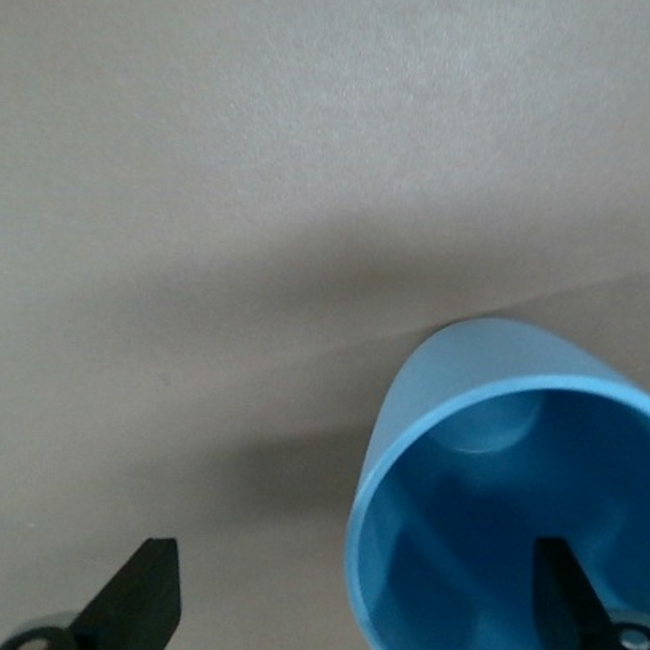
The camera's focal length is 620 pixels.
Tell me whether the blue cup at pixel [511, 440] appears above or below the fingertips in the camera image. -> above
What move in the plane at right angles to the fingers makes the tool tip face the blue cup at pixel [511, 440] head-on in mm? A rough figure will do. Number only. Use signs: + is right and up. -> (52, 12)
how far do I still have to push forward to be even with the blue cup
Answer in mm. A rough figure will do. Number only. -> 64
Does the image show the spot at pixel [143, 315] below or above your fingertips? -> above
